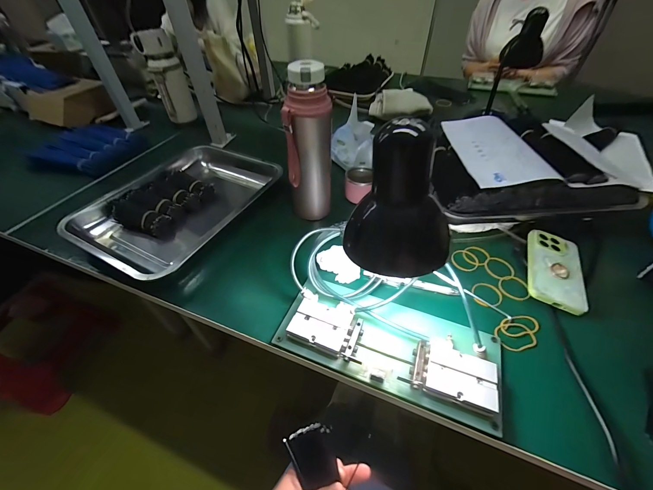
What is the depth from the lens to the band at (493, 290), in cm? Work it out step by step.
Edge pixels: (471, 292), (501, 292)
Real size parallel to the image plane ≈ 4.5 cm
Size in pixels = 501 - 471 = 30 px
Focal length ≈ 280 px
Distance = focal length × real size / size in pixels = 280 × 4.5 / 30 = 42.0 cm
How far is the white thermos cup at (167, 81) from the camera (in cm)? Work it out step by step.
Edge pixels: (145, 29), (191, 121)
Real size parallel to the image plane ≈ 30.0 cm
Size in pixels = √((191 - 145)² + (121 - 29)²) = 103 px
Distance = focal length × real size / size in pixels = 280 × 30.0 / 103 = 81.6 cm
